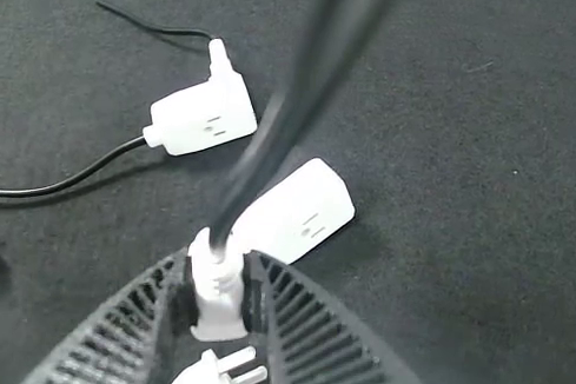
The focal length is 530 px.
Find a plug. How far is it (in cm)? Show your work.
Pixel: (205, 116)
Endpoints: (151, 114), (244, 82)
Span in pixels = √((244 − 151)² + (114 − 82)²) = 98 px
Actual span ≈ 4.9 cm
Distance = focal length × actual span / span in pixels = 530 × 4.9 / 98 = 26.5 cm
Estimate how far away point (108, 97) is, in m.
0.303
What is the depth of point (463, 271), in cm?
20.9
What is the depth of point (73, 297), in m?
0.242
